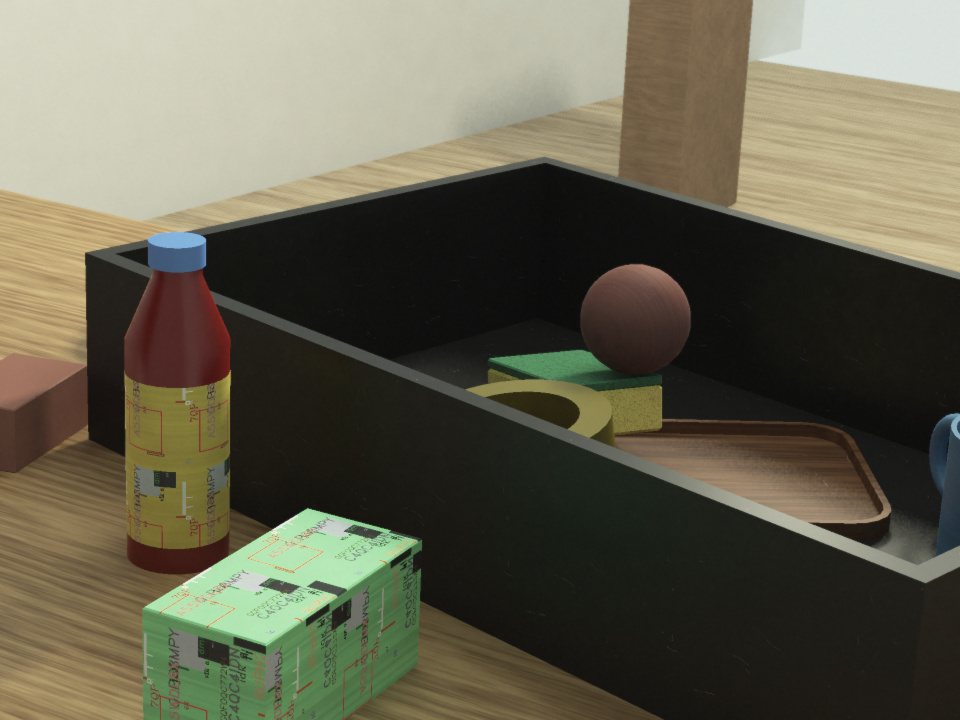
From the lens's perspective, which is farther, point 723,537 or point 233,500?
point 233,500

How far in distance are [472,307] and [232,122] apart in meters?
3.053

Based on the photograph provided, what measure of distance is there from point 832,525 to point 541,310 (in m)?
0.411

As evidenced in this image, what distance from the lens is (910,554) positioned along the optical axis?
1238 millimetres

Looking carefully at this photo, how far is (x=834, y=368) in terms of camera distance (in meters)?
1.425

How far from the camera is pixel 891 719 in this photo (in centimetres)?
95.1

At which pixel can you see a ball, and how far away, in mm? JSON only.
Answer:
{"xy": [635, 319], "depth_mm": 1297}

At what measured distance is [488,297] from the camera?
5.139 ft

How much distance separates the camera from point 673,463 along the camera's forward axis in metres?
1.344

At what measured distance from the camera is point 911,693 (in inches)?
37.02

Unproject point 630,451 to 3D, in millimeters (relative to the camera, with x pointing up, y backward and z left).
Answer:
(-57, -1360, -93)

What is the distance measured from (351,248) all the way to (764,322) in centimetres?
27.8

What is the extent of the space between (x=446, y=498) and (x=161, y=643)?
0.199 m

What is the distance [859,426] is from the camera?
1420mm

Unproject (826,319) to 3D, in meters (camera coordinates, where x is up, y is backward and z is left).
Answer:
(0.026, -1.421, -0.224)

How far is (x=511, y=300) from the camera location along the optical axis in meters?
1.585

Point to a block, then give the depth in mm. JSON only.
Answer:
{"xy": [38, 407], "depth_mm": 1315}

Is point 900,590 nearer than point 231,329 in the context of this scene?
Yes

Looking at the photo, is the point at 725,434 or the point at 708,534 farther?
the point at 725,434
